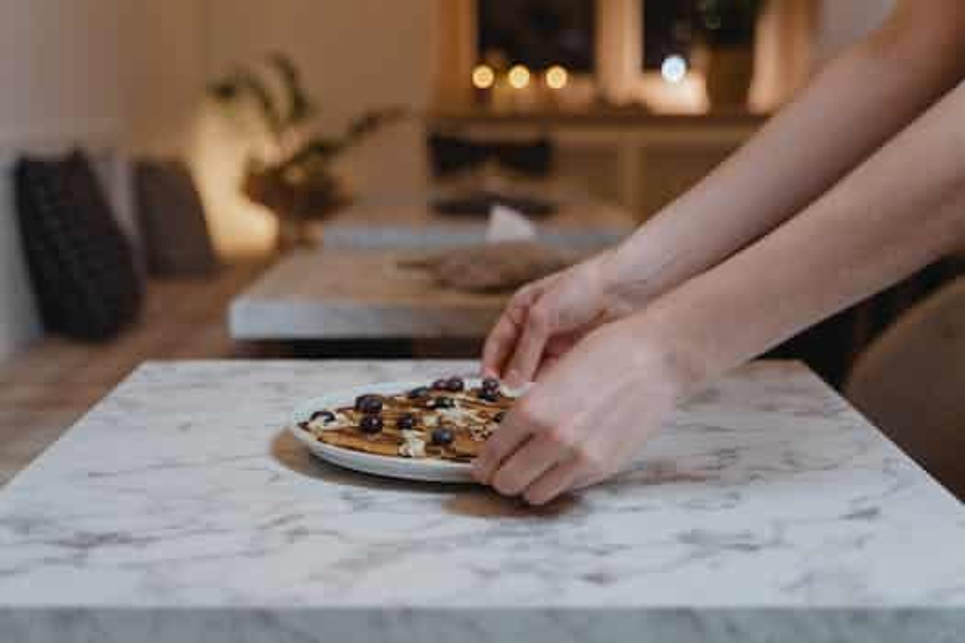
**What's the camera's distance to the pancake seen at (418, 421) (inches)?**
It's 76.1 in away.

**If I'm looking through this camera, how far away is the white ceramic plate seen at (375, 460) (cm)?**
Estimated at 184.1 cm.

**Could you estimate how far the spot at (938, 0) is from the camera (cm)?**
Its depth is about 202.3 cm.

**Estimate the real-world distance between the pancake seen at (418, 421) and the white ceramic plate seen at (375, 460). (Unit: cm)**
Looks like 10.3 cm.

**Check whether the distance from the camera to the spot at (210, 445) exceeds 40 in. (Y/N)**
Y

